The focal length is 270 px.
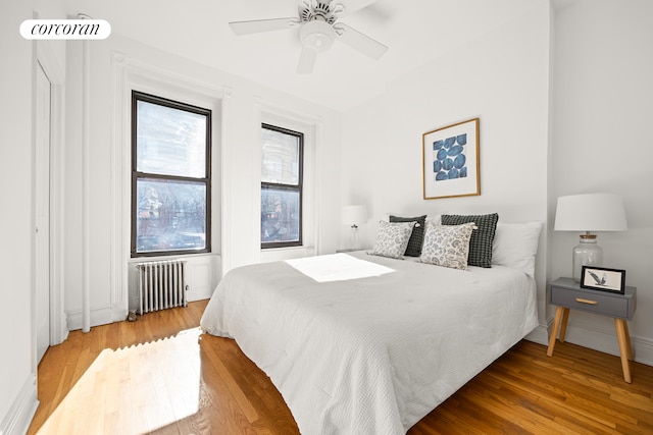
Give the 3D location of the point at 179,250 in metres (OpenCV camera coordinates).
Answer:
(-1.78, 0.39, 3.21)

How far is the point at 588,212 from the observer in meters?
1.85

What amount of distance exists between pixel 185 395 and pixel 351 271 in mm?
1293

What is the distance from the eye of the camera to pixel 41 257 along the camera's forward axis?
6.57 feet

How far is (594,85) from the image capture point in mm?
2148

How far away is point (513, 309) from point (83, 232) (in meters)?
3.57

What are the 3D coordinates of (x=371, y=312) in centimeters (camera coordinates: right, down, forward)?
(21, 44, 124)

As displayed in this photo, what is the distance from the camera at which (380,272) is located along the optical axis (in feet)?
6.69

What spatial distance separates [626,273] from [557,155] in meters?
1.05

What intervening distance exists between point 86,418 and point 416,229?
2819 millimetres

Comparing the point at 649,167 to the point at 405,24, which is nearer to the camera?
the point at 649,167

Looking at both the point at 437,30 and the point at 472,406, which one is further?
the point at 437,30

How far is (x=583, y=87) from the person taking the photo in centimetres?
220

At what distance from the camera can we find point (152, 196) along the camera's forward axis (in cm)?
305

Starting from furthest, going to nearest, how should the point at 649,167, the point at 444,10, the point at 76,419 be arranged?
the point at 444,10 > the point at 649,167 > the point at 76,419

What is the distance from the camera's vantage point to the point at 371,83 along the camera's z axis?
3600mm

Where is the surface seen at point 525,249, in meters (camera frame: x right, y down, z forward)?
(1.63, 0.26, 2.17)

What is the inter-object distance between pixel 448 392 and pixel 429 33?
2.97 meters

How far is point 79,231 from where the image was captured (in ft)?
7.90

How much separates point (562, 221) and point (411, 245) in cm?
124

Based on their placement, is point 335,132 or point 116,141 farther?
point 335,132

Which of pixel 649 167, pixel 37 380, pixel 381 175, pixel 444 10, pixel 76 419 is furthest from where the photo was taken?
pixel 381 175

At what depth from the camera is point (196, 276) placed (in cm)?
323
